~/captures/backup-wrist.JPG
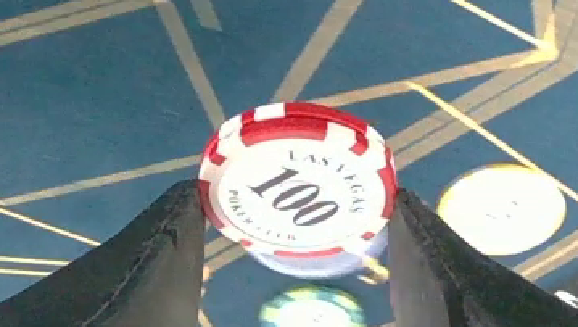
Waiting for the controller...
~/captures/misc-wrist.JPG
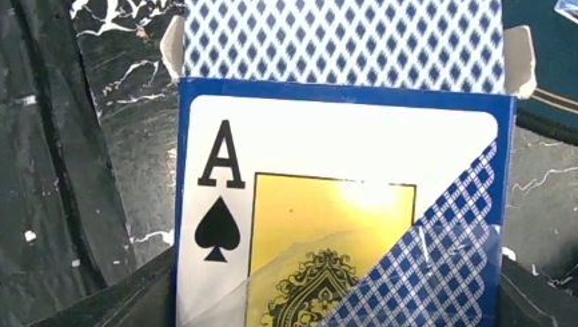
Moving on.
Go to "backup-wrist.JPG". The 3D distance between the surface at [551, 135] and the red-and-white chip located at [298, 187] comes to 12.0 cm.
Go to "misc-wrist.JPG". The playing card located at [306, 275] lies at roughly 11.0 cm from the camera.
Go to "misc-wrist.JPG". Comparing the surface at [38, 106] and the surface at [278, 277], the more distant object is the surface at [38, 106].
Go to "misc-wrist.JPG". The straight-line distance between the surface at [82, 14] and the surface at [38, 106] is 5.9 cm.
